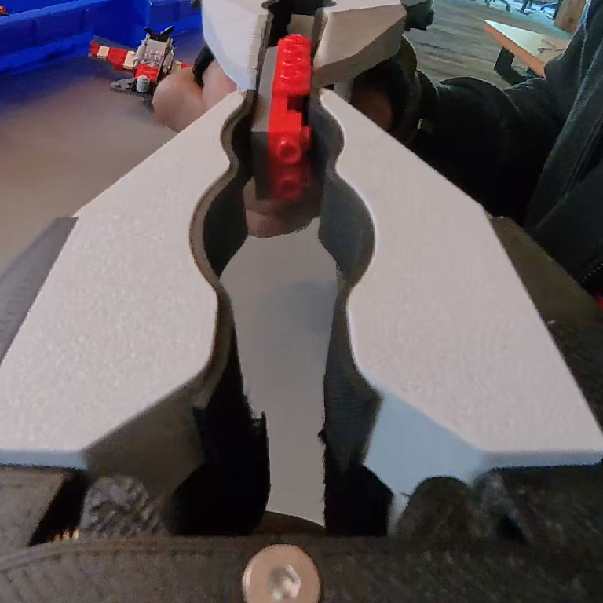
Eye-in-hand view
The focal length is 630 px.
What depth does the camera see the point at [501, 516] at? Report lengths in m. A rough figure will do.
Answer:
0.07
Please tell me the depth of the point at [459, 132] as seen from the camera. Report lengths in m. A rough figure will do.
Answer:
0.33
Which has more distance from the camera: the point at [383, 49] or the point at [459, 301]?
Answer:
point at [383, 49]
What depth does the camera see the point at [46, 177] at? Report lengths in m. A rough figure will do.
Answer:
0.37
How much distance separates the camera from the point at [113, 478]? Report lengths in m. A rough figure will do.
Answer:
0.07
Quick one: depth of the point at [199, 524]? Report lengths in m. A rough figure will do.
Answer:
0.22
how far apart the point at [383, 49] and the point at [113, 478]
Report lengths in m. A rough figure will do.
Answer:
0.16
